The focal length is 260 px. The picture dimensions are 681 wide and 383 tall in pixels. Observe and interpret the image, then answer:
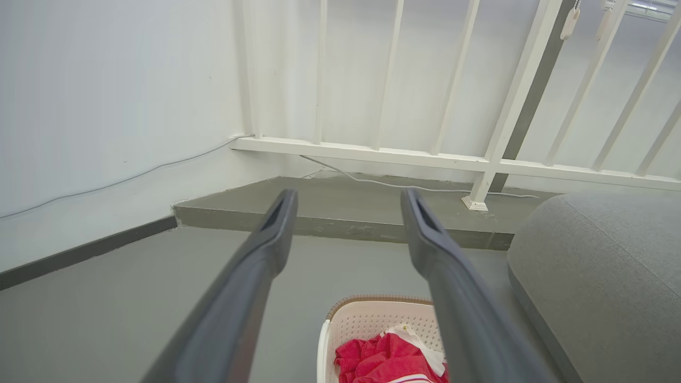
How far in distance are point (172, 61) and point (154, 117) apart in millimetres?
146

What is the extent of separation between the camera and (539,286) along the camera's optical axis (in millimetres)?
531

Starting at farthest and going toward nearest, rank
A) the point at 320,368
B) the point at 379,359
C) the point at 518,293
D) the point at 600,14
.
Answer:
the point at 600,14 > the point at 518,293 > the point at 379,359 > the point at 320,368

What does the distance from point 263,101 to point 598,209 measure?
0.884 meters

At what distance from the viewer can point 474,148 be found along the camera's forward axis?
1066 millimetres

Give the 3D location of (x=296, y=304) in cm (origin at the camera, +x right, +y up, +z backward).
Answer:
(-10.5, -29.2, -61.7)

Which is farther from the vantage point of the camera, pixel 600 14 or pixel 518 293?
pixel 600 14

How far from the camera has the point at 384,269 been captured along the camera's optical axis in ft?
2.401

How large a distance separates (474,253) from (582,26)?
2.720ft

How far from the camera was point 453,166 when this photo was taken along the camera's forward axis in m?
0.840

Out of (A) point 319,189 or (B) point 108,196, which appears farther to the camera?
(A) point 319,189

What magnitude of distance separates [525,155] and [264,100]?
1.035 meters

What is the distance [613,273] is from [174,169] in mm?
999

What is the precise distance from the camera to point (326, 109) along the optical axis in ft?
3.302

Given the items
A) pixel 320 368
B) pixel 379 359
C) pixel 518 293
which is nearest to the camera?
pixel 320 368

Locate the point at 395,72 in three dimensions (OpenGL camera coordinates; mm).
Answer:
(199, 400, -933)

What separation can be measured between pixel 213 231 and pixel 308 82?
1.950 feet

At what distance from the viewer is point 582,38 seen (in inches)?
32.16

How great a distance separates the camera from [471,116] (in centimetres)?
100.2

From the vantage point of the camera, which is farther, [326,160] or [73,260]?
[326,160]

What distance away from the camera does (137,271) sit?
650mm

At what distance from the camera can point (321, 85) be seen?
73.0 cm

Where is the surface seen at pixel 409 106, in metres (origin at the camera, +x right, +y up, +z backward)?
(0.266, 0.291, -0.991)
